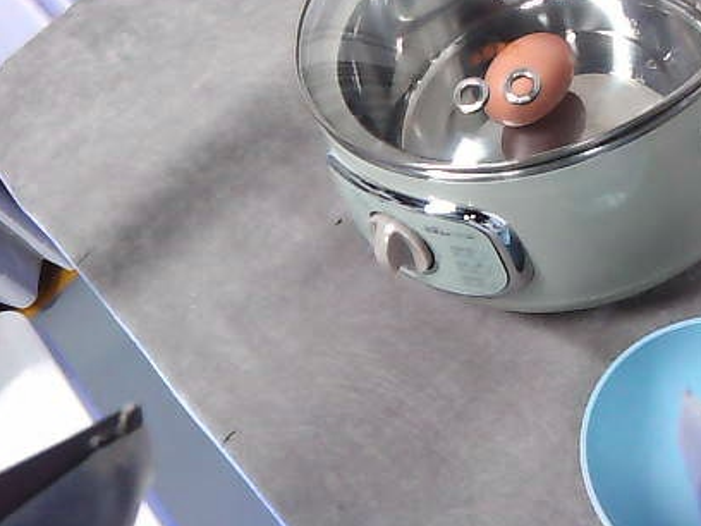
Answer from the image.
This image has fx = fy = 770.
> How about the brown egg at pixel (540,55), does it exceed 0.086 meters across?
no
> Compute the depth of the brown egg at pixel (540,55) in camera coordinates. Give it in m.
about 0.413 meters
